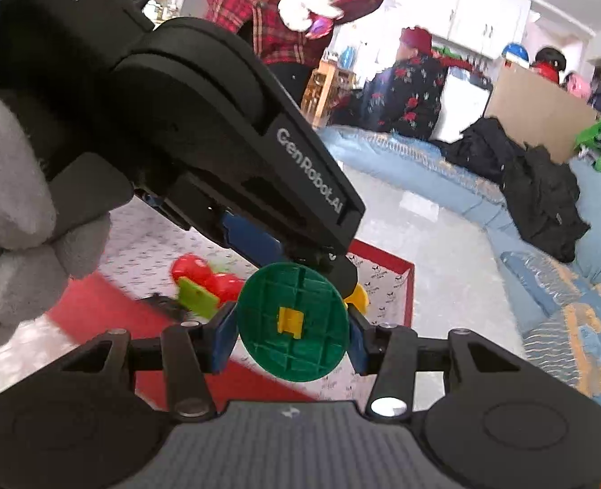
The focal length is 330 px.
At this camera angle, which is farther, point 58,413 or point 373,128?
point 373,128

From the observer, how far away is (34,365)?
200mm

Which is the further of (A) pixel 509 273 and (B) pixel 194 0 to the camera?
(B) pixel 194 0

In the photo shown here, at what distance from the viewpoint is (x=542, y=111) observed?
1.478 metres

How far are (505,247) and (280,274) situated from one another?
0.865m

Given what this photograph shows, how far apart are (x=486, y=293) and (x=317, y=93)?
404.3 cm

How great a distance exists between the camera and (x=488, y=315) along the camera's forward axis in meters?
0.467

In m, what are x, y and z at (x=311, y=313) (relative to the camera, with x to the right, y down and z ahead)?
(0.004, 0.025, 0.122)

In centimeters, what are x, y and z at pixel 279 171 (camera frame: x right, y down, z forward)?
(-0.6, -1.9, 8.7)

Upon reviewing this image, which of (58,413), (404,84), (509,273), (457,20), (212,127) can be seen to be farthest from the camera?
(457,20)

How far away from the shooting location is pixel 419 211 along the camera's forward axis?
787mm

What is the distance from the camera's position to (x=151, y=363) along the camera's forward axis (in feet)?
0.273

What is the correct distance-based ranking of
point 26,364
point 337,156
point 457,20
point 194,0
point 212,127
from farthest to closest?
point 194,0, point 457,20, point 337,156, point 26,364, point 212,127

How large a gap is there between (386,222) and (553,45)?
337.5cm

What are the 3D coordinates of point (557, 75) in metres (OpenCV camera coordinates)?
(1.631, -1.037, 1.432)

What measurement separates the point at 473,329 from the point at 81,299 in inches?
18.49

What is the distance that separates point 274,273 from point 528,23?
3.761m

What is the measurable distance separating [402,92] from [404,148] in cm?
46.2

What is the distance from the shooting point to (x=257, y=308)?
0.126 meters

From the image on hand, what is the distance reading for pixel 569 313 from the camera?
1.582ft

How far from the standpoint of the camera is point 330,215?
0.357 feet

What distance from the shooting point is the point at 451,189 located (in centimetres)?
113.2

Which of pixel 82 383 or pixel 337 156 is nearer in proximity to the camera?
pixel 82 383
